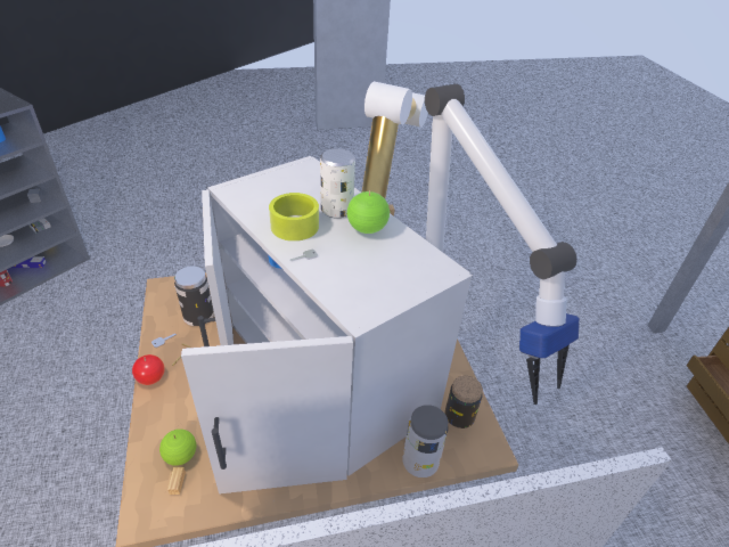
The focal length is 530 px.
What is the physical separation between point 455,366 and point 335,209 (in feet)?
1.749

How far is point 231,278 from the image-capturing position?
1273mm

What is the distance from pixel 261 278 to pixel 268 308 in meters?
0.142

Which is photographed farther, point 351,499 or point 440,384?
point 440,384

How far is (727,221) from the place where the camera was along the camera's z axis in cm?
219.2

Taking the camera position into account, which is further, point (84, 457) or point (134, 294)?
point (134, 294)

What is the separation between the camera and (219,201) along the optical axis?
108.2cm

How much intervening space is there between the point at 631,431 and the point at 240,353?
198.4cm

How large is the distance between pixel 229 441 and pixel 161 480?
0.799 ft

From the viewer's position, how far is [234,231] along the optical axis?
47.20 inches

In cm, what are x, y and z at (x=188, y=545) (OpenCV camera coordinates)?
(-59.1, 91.2, 176.5)

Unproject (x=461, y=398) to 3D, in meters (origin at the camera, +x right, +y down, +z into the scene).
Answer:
(0.205, 0.262, 1.105)

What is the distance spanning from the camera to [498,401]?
226.7 centimetres

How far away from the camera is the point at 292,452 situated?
38.27 inches

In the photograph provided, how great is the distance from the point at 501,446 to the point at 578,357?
4.974 ft

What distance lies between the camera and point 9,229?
2447 mm

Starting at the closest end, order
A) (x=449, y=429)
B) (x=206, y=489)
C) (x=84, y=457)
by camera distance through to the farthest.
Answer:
(x=206, y=489)
(x=449, y=429)
(x=84, y=457)

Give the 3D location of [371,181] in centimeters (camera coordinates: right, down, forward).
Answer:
(1.9, -23.1, 132.2)

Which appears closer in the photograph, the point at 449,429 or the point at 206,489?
the point at 206,489

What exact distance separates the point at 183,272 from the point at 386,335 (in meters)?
0.667

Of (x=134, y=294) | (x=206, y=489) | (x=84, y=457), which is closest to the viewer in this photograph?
(x=206, y=489)

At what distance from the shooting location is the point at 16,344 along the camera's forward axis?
2384 millimetres

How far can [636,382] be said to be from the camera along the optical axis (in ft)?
7.818
